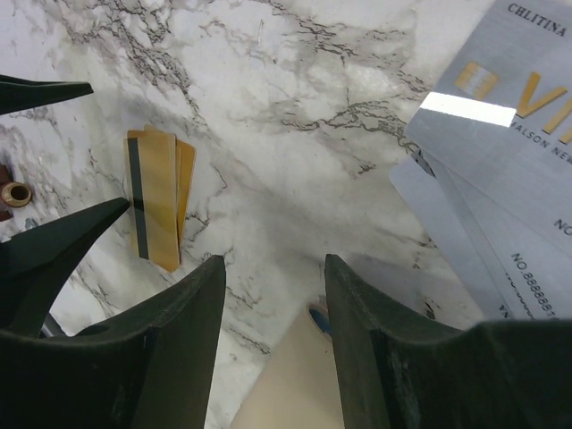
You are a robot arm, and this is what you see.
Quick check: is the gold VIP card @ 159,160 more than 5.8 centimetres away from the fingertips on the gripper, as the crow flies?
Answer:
Yes.
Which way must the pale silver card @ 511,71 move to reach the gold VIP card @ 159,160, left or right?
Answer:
Left.
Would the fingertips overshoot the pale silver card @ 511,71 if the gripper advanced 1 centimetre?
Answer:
No.
